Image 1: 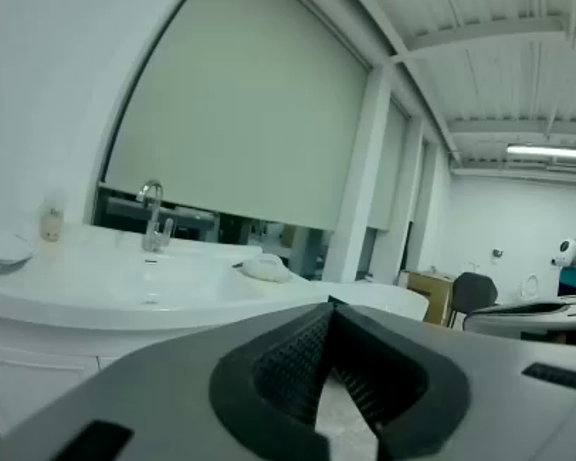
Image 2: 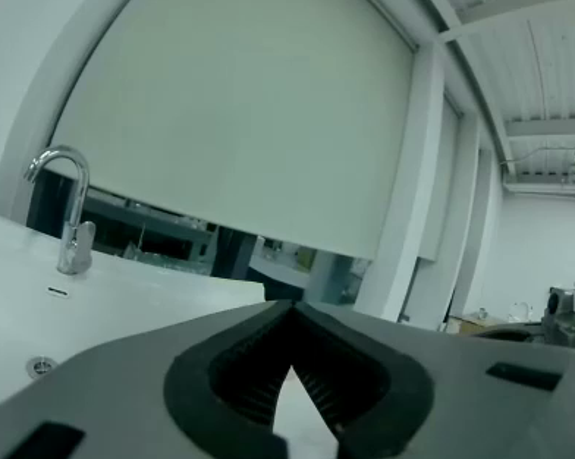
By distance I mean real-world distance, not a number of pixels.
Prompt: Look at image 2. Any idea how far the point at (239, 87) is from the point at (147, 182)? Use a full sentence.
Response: The 3D distance between the point at (239, 87) and the point at (147, 182) comes to 471 millimetres.

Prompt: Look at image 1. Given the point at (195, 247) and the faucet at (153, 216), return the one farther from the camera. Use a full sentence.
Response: Of the point at (195, 247) and the faucet at (153, 216), the one with the larger depth is the point at (195, 247).

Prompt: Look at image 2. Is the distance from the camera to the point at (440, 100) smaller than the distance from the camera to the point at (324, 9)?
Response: No.

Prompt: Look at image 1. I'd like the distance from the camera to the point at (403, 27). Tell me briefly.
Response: The depth of the point at (403, 27) is 1278 millimetres.

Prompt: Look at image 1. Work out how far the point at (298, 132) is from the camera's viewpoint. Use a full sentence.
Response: Seen from the camera, the point at (298, 132) lies at a depth of 1344 millimetres.

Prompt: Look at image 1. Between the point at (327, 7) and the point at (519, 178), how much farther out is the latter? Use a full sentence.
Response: From the viewpoint, the point at (519, 178) is farther than the point at (327, 7) by approximately 1559 millimetres.

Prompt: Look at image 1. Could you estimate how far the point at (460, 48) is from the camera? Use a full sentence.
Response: From the lens, the point at (460, 48) is about 1065 millimetres away.

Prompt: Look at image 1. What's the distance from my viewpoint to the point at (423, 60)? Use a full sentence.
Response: The distance from the camera to the point at (423, 60) comes out to 1565 millimetres.

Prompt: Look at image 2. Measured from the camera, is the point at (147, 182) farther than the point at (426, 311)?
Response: No.

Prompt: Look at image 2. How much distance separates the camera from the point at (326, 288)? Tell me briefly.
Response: The point at (326, 288) is at a depth of 1592 millimetres.

